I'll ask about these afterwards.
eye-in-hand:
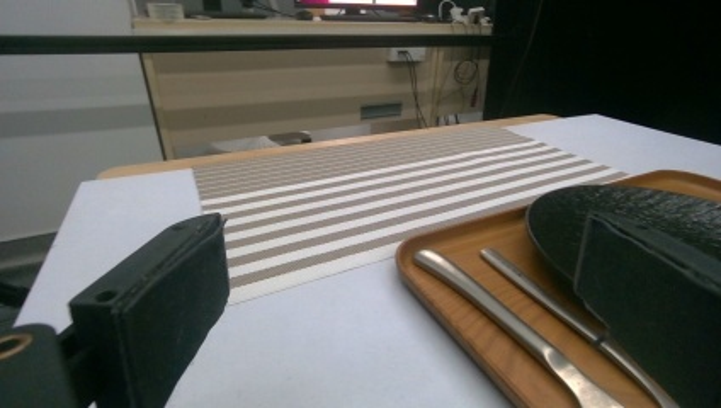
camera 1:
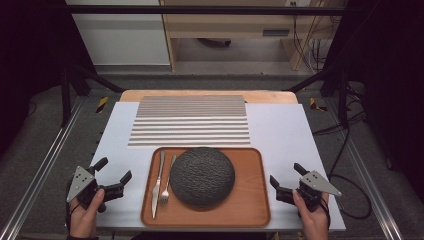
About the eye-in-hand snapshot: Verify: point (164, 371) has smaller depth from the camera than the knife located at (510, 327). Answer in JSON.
{"result": true}
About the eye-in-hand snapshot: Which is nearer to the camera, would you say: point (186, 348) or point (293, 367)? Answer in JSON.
{"result": "point (186, 348)"}
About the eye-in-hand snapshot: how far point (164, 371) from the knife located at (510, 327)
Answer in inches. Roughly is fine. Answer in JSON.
{"result_in": 7}
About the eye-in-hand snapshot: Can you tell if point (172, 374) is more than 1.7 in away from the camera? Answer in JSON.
{"result": true}
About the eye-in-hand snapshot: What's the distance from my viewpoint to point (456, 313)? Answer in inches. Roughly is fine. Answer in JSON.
{"result_in": 8}
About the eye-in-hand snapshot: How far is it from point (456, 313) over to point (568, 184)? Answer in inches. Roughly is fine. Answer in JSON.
{"result_in": 10}
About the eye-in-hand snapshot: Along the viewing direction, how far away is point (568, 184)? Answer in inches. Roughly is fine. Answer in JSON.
{"result_in": 15}
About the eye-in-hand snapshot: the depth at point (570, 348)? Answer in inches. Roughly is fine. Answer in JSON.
{"result_in": 8}
